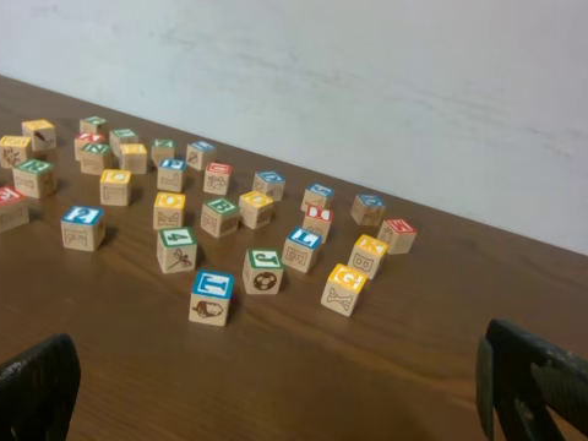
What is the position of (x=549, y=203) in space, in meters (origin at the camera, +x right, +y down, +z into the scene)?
(0.358, -0.023, 0.576)

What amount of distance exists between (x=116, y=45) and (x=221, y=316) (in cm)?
54.6

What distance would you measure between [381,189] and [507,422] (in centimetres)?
56.0

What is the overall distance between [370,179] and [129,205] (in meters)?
0.362

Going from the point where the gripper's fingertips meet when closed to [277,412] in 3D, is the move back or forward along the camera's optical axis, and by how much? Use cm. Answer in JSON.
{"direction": "forward", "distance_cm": 17.5}

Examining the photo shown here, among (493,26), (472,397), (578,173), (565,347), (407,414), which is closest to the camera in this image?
(407,414)

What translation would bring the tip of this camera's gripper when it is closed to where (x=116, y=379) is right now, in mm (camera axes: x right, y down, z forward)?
(-114, 73, 167)

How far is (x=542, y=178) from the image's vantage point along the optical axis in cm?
56.3

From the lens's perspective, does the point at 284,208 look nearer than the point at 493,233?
Yes

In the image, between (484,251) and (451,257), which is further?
(484,251)

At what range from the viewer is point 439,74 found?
0.538 meters

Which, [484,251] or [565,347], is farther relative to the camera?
[484,251]

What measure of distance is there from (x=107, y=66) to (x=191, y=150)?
270 millimetres

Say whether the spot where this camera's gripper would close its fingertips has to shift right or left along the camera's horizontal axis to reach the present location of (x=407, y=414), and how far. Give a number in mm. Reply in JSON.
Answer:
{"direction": "right", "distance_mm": 87}

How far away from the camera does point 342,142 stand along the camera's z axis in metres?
0.615

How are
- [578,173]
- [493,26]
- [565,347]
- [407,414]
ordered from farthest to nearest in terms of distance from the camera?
[578,173] → [493,26] → [565,347] → [407,414]

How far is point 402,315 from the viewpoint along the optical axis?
387 millimetres

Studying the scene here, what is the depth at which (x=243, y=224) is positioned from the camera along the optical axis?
0.461m

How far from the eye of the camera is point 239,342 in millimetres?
314

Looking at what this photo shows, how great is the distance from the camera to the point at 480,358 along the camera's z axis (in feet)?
0.323

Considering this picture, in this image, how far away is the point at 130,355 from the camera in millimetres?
280

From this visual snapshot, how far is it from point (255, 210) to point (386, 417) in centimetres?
24.6

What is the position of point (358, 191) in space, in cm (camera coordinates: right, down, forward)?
(9.7, -4.4, 61.4)

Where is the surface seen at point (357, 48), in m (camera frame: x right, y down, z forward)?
(0.086, -0.237, 0.550)

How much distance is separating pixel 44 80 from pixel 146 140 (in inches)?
11.43

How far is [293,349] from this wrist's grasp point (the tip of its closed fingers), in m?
0.235

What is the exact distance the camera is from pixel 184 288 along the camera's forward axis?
351 millimetres
